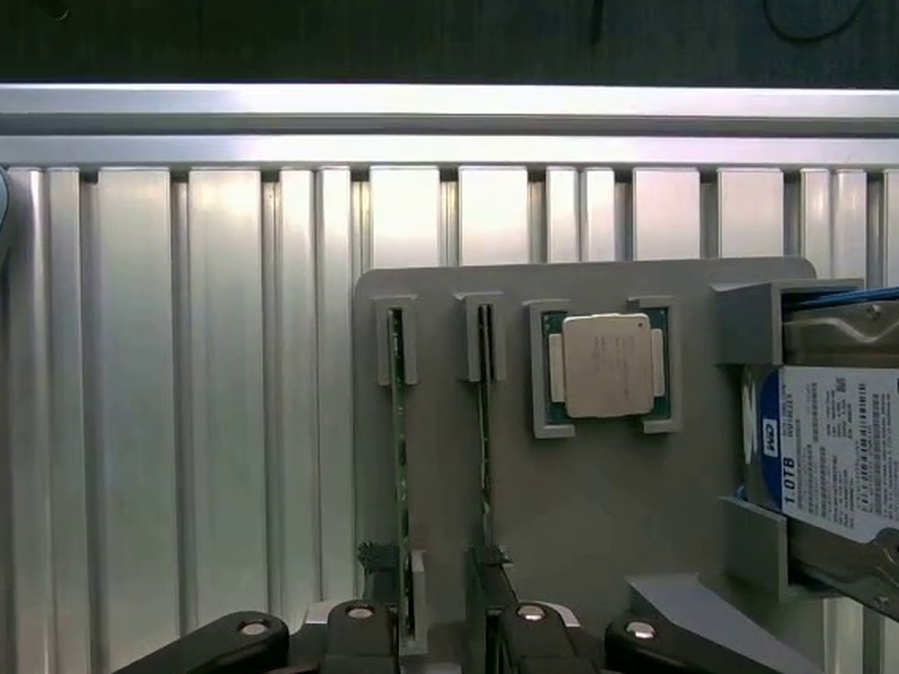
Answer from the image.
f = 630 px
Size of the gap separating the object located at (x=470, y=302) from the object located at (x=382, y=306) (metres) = 0.019m
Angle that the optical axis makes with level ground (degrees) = 83 degrees
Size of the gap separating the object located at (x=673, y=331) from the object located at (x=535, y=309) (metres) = 0.028m
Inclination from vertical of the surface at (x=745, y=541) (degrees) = 1 degree
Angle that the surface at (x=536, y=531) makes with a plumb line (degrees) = 89 degrees
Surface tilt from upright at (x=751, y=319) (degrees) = 1 degree
